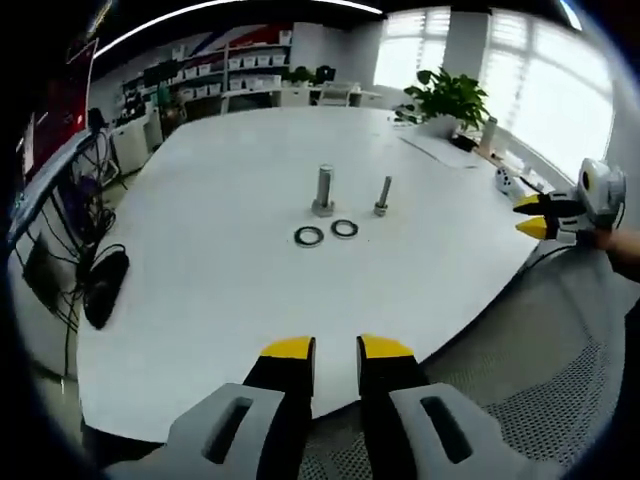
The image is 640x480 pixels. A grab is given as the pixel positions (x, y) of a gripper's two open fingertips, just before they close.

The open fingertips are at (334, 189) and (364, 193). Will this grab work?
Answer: No

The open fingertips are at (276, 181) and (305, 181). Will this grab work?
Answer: No

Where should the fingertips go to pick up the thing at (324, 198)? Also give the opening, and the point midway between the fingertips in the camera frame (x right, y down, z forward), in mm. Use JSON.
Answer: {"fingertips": [[309, 186], [340, 188]], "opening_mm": 41, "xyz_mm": [-9, -74, 274]}

